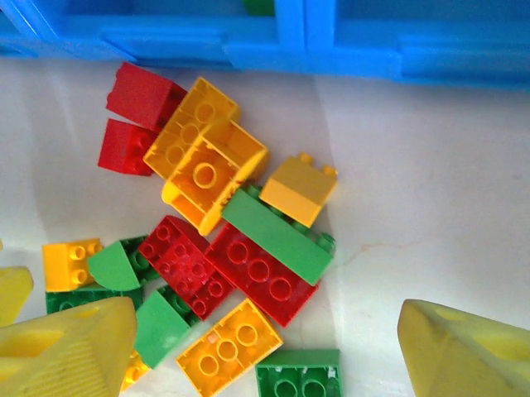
> If paint floods the photo upward from the bottom, does the green brick at (304, 251) stay clear of it longer than the yellow brick at (299, 189)?
No.
> Were the photo printed and hung upside down on a wall, which of the green brick at (304, 251) or the yellow brick at (299, 189) would be seen nearer the ceiling?
The green brick.
